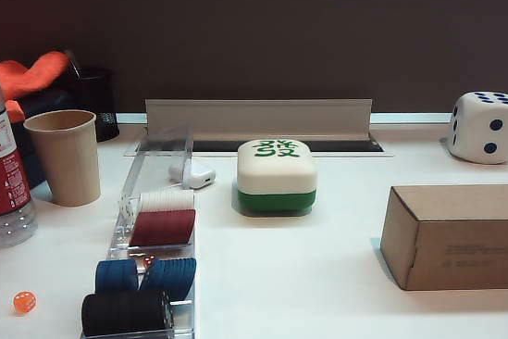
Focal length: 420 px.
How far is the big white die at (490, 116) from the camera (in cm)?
59.5
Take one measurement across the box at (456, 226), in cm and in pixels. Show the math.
True size: about 8.8 cm
Endpoints: (456, 186), (458, 288)
Size in the image = sqrt((458 - 456)^2 + (288 - 186)^2) = 102 px
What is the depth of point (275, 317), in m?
0.33
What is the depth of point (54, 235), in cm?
43.0
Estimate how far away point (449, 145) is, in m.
0.61
